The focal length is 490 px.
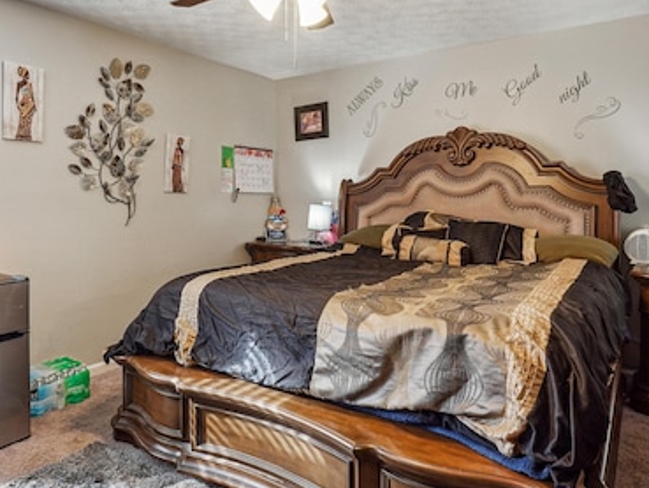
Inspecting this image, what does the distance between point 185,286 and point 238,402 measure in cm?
66

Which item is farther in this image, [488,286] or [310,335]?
[488,286]

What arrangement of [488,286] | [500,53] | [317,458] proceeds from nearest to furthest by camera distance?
[317,458] → [488,286] → [500,53]

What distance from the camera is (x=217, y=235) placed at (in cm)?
439

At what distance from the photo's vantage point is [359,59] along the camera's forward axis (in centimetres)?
430

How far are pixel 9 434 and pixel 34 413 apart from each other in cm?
35

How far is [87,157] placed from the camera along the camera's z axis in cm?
328

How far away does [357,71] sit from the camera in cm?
447

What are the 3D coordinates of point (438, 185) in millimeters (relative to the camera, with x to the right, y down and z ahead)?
(928, -488, 4020)

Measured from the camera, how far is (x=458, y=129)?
394 cm

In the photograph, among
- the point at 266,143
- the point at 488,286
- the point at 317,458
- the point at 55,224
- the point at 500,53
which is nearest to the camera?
the point at 317,458

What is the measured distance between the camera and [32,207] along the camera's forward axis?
3.02 metres

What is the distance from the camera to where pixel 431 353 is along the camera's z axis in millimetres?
1717

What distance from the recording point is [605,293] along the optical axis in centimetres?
248

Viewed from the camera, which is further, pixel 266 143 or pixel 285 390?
pixel 266 143

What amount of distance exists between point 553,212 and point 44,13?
3745 mm

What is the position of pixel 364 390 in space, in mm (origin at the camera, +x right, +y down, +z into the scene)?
(143, 527, 1842)

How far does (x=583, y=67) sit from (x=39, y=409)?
4.23 meters

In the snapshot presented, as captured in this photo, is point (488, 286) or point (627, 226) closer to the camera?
point (488, 286)

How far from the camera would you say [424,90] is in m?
4.16

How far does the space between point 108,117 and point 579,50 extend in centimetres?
346

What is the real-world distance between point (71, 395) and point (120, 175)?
1.52m

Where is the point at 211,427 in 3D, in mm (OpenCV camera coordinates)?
(-494, 785, 2163)
